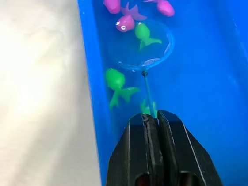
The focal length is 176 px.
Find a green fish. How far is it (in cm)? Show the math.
Position in the image: (145, 33)
Endpoints: (143, 23), (150, 44)
Size in the image = √((150 − 143)² + (44 − 23)²) = 22 px
True size ≈ 2.3 cm
Depth = focal length × true size / size in the image = 176 × 2.3 / 22 = 18.4 cm
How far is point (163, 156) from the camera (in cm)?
6.9
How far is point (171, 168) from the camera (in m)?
0.061
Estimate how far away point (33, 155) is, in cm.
17.5
